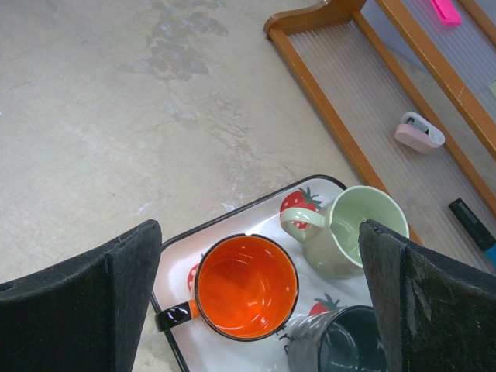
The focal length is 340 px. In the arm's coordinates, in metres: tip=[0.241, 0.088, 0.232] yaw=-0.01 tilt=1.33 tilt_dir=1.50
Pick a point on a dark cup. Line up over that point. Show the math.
Dark cup: at (335, 345)
Going straight down, the gripper lands at: (208, 291)
Error right in the image ≈ 0.141 m
Error up in the image ≈ -0.051 m
Image right, in the arm's axes = (cos(yaw), sin(yaw)) = (cos(-0.01), sin(-0.01)) = (1.000, -0.010)
Image up, in the arm's axes = (-sin(yaw), cos(yaw)) = (0.010, 1.000)
Move = error right * image right + error up * image up = 0.141 * (1.000, -0.010) + (-0.051) * (0.010, 1.000) = (0.140, -0.052) m
New position = tip + move = (0.241, 0.088) + (0.140, -0.052) = (0.381, 0.036) m
Length of the move = sqrt(0.140^2 + (-0.052)^2) = 0.149 m
Already lined up (within 0.02 m)? 0.149 >= 0.02, so no
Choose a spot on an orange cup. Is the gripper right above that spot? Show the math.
Orange cup: at (244, 290)
Going straight down, the gripper lands at: (208, 291)
Error right in the image ≈ 0.038 m
Error up in the image ≈ 0.003 m
Image right, in the arm's axes = (cos(yaw), sin(yaw)) = (cos(-0.01), sin(-0.01)) = (1.000, -0.010)
Image up, in the arm's axes = (-sin(yaw), cos(yaw)) = (0.010, 1.000)
Move = error right * image right + error up * image up = 0.038 * (1.000, -0.010) + 0.003 * (0.010, 1.000) = (0.038, 0.003) m
New position = tip + move = (0.241, 0.088) + (0.038, 0.003) = (0.279, 0.091) m
Length of the move = sqrt(0.038^2 + 0.003^2) = 0.038 m
Lined up (within 0.02 m)? 0.038 >= 0.02, so no
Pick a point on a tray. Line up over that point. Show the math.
Tray: at (205, 352)
Going straight down, the gripper lands at: (208, 291)
Error right in the image ≈ 0.002 m
Error up in the image ≈ -0.057 m
Image right, in the arm's axes = (cos(yaw), sin(yaw)) = (cos(-0.01), sin(-0.01)) = (1.000, -0.010)
Image up, in the arm's axes = (-sin(yaw), cos(yaw)) = (0.010, 1.000)
Move = error right * image right + error up * image up = 0.002 * (1.000, -0.010) + (-0.057) * (0.010, 1.000) = (0.001, -0.057) m
New position = tip + move = (0.241, 0.088) + (0.001, -0.057) = (0.242, 0.031) m
Length of the move = sqrt(0.001^2 + (-0.057)^2) = 0.057 m
Already lined up (within 0.02 m)? 0.057 >= 0.02, so no
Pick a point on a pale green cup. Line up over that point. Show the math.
Pale green cup: at (328, 235)
Going straight down, the gripper lands at: (208, 291)
Error right in the image ≈ 0.105 m
Error up in the image ≈ 0.046 m
Image right, in the arm's axes = (cos(yaw), sin(yaw)) = (cos(-0.01), sin(-0.01)) = (1.000, -0.010)
Image up, in the arm's axes = (-sin(yaw), cos(yaw)) = (0.010, 1.000)
Move = error right * image right + error up * image up = 0.105 * (1.000, -0.010) + 0.046 * (0.010, 1.000) = (0.105, 0.045) m
New position = tip + move = (0.241, 0.088) + (0.105, 0.045) = (0.346, 0.133) m
Length of the move = sqrt(0.105^2 + 0.045^2) = 0.114 m
Already lined up (within 0.02 m)? 0.114 >= 0.02, so no
